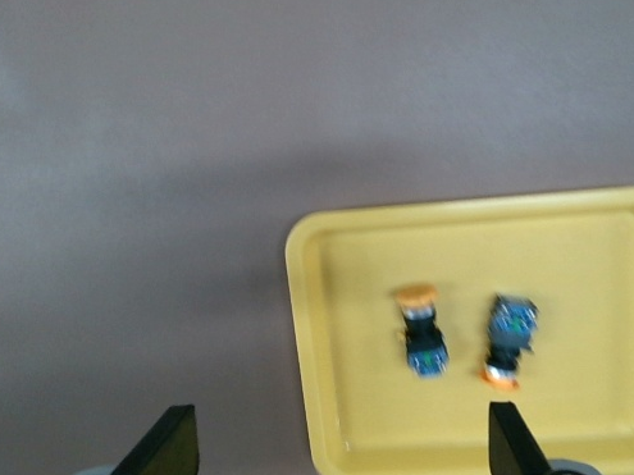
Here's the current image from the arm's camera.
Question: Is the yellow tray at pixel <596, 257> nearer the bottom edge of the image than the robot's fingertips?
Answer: No

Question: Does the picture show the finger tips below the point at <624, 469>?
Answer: No

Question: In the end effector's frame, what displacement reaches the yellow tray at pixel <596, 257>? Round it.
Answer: Right 0.21 meters, up 0.00 meters, forward 0.27 meters

